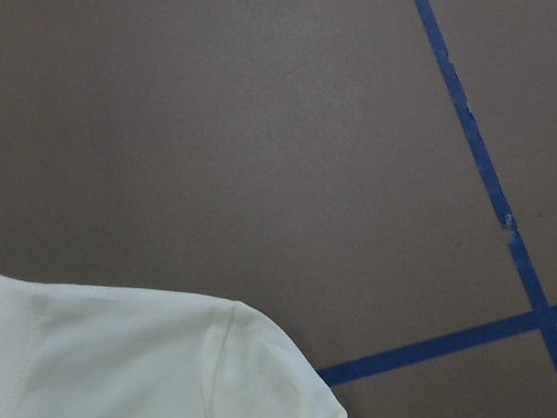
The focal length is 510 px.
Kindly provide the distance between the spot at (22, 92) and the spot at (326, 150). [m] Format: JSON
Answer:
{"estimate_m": 0.203}
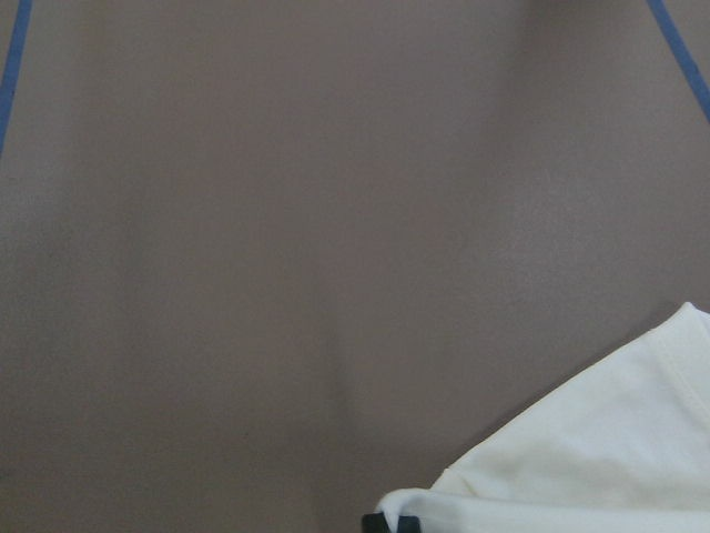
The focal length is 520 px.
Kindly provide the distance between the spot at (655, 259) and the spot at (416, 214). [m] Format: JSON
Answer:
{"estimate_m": 0.112}
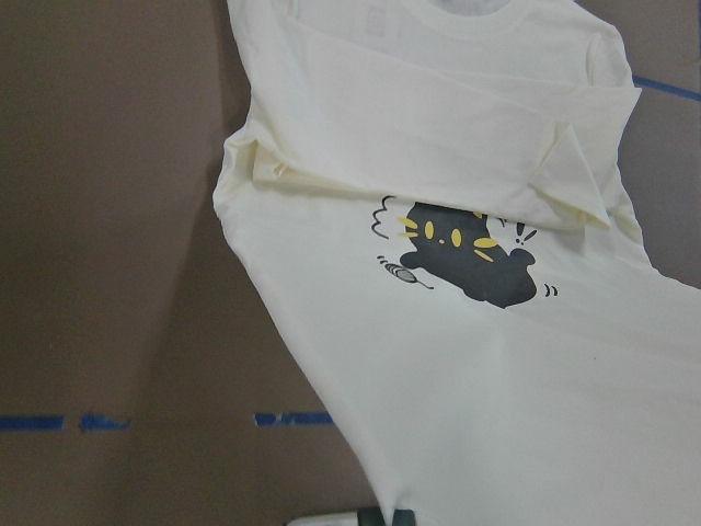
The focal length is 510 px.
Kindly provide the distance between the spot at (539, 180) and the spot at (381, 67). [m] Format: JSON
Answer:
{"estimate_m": 0.175}
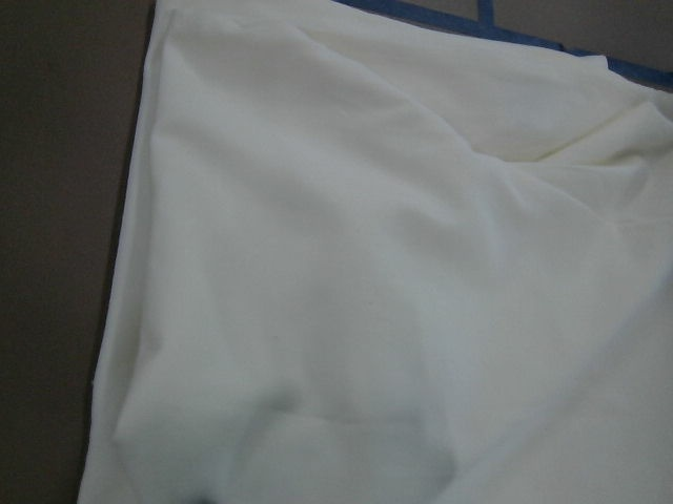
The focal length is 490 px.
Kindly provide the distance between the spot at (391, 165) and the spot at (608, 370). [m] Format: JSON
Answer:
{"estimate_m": 0.137}
